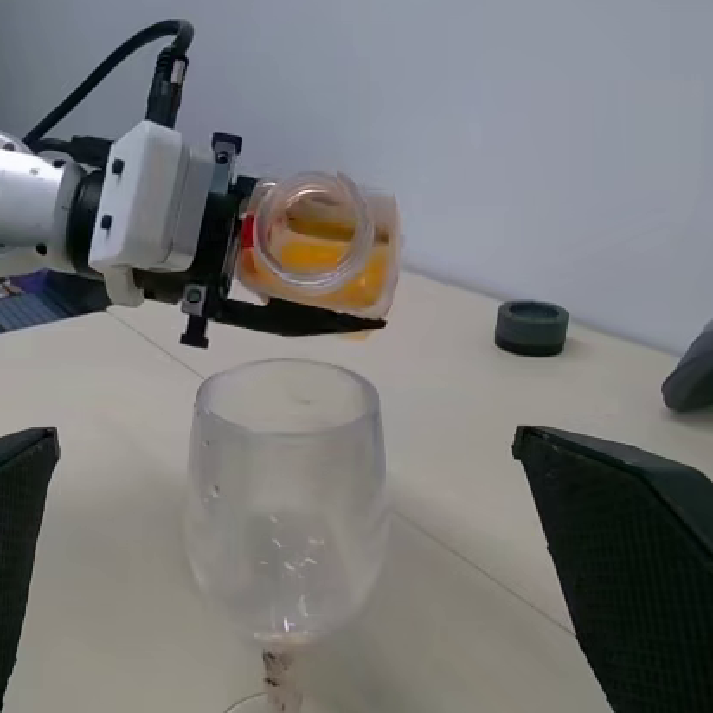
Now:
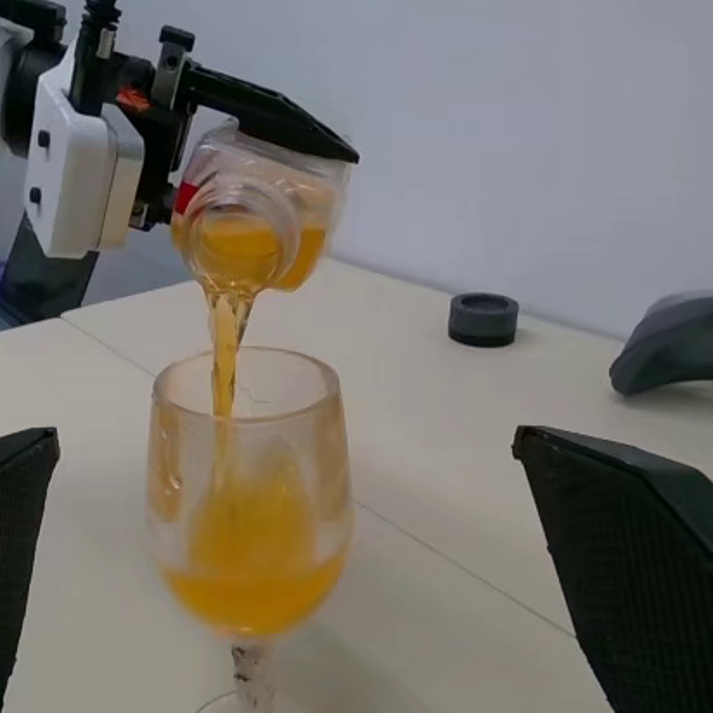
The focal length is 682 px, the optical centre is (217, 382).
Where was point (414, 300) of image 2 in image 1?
[461, 306]
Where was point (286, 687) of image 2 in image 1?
[314, 693]
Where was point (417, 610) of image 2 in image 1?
[449, 622]
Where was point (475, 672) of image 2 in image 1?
[504, 689]
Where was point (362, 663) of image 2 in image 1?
[391, 673]
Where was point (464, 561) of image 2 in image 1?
[499, 576]
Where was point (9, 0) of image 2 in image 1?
moved
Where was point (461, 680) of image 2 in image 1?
[490, 697]
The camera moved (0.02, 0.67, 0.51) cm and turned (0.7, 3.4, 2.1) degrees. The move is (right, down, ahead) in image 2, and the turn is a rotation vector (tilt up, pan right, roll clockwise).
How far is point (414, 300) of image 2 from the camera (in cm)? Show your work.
In image 1: (461, 306)
Lens distortion: small
With the camera's turn undone = (461, 306) rotated by (-0.7, -3.4, -2.1) degrees = (413, 308)
Shift in y = 308 − 300 = 8 px, too small to triangulate
Depth ≈ 67.3 cm
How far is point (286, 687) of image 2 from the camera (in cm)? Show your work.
In image 1: (314, 693)
Lens distortion: small
With the camera's turn undone = (314, 693) rotated by (-0.7, -3.4, -2.1) degrees = (285, 698)
Shift in y = 698 − 687 = 11 px
Pixels from centre = 698 − 382 = 316 px
Depth = (focal length × move down − pixels from centre × move ahead) / shift = (682 × 0.67 − 316 × 0.51) / 11 = (456.94 − 161.16) / 11 = 295.78 / 11 = 26.9 cm
